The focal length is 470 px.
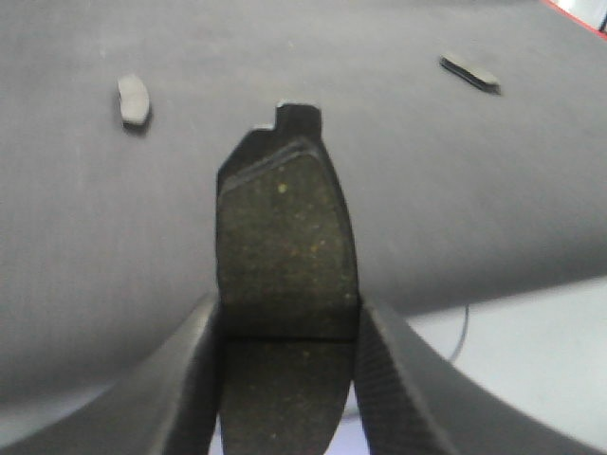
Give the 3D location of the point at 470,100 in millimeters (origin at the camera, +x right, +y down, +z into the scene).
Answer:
(260, -154, 673)

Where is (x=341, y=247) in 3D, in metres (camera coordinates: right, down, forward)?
(0.013, 0.010, 0.113)

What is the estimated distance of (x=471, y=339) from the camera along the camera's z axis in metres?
1.379

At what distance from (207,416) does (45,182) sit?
443 millimetres

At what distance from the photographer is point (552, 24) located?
0.922m

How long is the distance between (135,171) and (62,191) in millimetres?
72

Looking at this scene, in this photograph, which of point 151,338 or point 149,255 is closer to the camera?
point 151,338

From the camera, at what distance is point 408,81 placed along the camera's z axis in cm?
69.4

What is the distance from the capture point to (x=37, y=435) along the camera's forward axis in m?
0.067

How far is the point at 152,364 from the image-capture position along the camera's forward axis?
0.088m

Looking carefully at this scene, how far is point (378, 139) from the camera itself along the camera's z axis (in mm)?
579

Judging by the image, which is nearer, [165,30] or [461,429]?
[461,429]

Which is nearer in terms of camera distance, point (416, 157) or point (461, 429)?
point (461, 429)

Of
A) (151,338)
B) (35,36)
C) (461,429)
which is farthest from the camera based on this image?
(35,36)

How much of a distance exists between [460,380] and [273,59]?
26.72 inches

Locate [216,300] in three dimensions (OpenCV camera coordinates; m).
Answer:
(-0.018, 0.023, 0.118)

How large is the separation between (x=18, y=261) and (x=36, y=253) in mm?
15

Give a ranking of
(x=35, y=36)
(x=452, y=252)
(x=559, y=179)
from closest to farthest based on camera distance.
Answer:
(x=452, y=252) → (x=559, y=179) → (x=35, y=36)

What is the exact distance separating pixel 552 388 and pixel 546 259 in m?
1.020

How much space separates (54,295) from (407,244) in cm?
31.9

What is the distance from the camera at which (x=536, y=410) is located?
123.2 cm

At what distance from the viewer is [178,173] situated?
500 millimetres

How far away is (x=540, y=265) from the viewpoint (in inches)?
19.11
